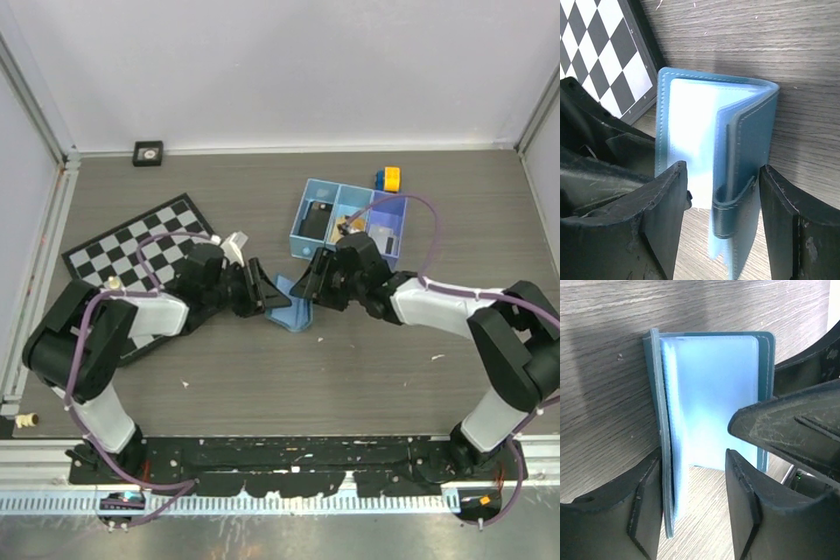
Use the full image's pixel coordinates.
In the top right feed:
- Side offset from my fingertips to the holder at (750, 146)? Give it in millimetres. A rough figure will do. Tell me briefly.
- From here, 15 mm right.
